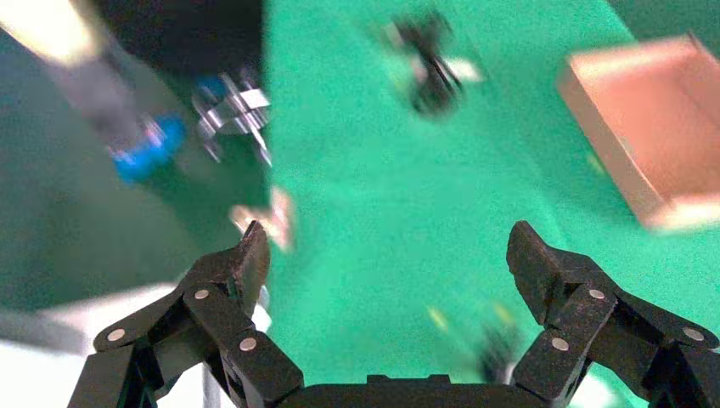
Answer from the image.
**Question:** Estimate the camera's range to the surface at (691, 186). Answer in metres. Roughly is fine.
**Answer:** 0.45 meters

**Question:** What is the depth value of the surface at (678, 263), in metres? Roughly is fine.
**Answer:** 0.40 meters

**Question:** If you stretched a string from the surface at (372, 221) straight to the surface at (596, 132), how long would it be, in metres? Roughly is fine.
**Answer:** 0.30 meters

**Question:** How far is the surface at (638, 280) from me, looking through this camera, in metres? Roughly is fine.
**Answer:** 0.39 meters

